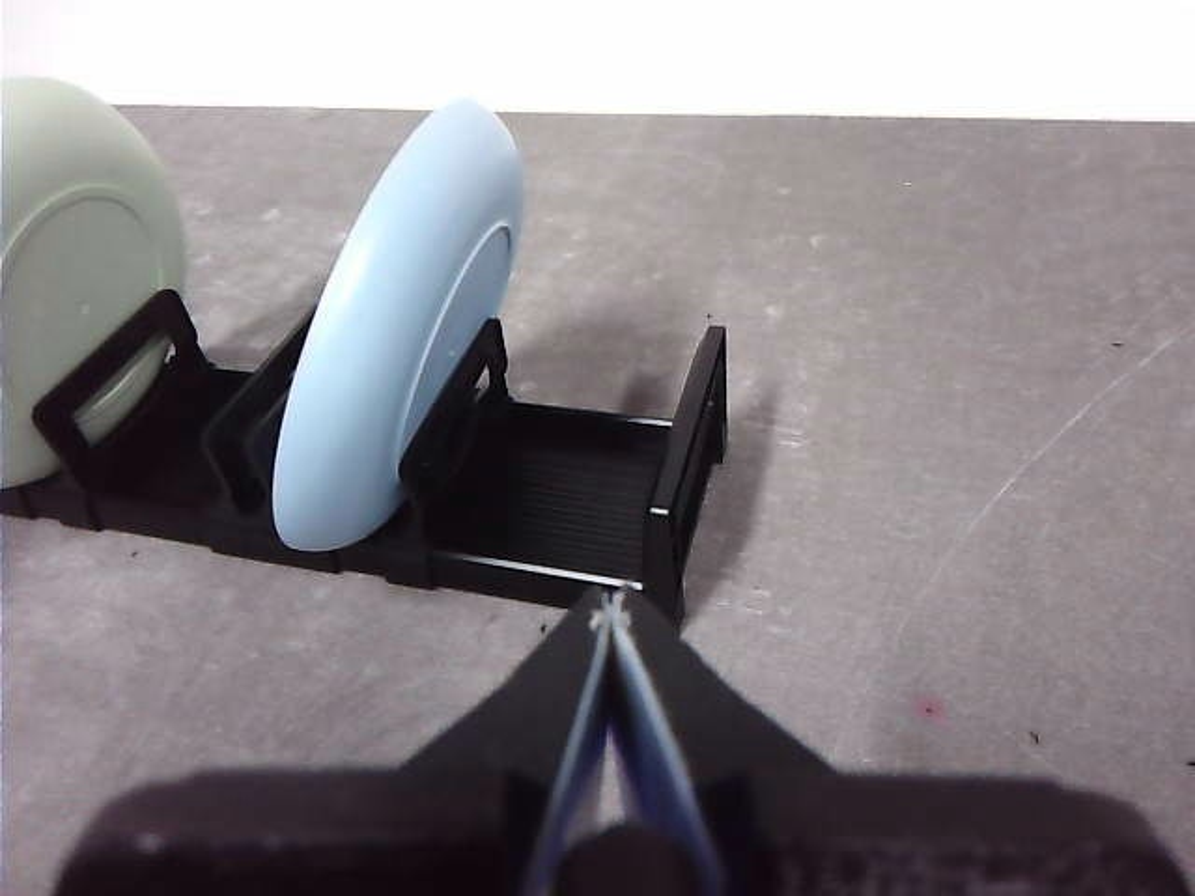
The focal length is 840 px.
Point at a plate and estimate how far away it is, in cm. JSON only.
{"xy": [421, 271], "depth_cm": 27.8}
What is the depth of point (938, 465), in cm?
41.3
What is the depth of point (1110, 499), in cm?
38.8
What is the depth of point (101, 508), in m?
0.427
